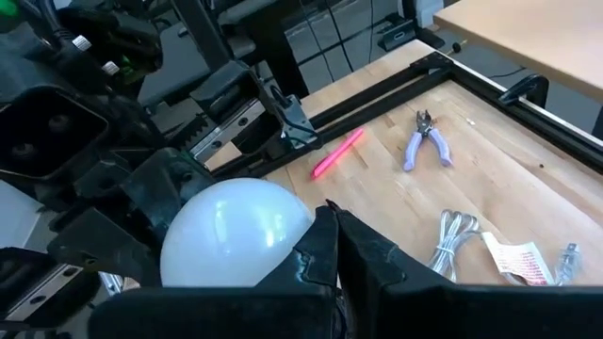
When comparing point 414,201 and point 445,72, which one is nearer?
point 414,201

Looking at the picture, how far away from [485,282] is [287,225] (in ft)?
0.999

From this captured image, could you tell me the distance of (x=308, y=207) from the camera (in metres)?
0.468

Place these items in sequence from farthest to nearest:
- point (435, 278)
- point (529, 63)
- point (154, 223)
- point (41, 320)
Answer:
point (529, 63) → point (41, 320) → point (154, 223) → point (435, 278)

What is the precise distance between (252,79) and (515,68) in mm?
569

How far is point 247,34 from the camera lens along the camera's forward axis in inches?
25.99

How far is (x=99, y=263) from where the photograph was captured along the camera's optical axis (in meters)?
0.128

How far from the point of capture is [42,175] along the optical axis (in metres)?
0.128

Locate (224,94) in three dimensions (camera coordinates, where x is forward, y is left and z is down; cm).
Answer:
(16.3, 4.3, -4.0)

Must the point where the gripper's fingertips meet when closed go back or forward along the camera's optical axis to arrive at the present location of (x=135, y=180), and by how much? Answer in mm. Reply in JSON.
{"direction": "forward", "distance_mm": 21}

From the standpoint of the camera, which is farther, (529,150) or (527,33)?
(527,33)

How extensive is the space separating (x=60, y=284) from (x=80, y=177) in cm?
6.6

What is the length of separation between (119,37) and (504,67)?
2.029ft

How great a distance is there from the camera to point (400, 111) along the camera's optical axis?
1.705 feet

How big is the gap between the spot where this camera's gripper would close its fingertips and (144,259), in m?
0.077

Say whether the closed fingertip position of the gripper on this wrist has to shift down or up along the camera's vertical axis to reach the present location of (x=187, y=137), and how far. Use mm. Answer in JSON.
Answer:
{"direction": "up", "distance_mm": 36}

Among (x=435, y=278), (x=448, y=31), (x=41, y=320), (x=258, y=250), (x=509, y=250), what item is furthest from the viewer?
(x=448, y=31)

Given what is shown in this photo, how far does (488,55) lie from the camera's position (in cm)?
58.7

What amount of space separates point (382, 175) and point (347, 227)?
0.378 m

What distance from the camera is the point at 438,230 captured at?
1.219 feet

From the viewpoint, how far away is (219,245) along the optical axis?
0.329ft

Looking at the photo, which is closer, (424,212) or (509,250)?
(509,250)

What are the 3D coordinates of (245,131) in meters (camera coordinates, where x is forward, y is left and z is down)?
(0.183, 0.036, -0.023)

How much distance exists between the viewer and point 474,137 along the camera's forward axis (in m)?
0.431

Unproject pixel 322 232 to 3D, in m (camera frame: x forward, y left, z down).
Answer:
(0.085, -0.005, 0.017)

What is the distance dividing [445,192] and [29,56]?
408mm

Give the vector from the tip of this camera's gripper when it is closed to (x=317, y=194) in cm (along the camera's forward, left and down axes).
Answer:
(36.7, -0.6, 1.9)
